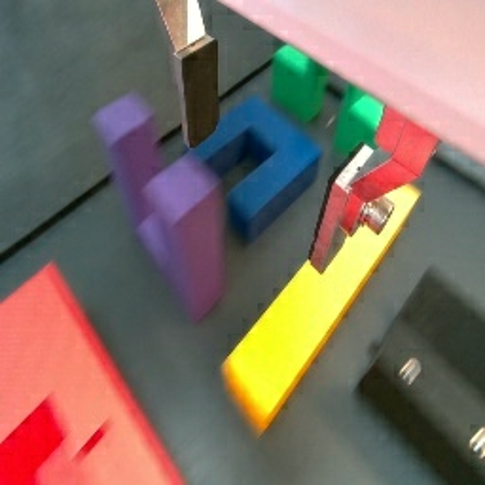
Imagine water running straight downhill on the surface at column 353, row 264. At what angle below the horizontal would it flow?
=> 0 deg.
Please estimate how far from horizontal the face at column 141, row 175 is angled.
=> 90 deg.
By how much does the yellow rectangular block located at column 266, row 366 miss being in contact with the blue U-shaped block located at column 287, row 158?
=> 5.5 centimeters.
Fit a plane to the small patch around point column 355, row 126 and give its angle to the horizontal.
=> 90 deg.
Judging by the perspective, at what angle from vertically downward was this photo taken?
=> 37 deg.
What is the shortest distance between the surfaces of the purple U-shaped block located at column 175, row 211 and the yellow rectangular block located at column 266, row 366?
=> 3.9 centimeters.
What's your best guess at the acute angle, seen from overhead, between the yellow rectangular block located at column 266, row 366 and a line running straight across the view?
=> 44 deg.
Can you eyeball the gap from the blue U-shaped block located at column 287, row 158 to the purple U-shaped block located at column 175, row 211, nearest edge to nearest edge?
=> 4.2 centimeters.
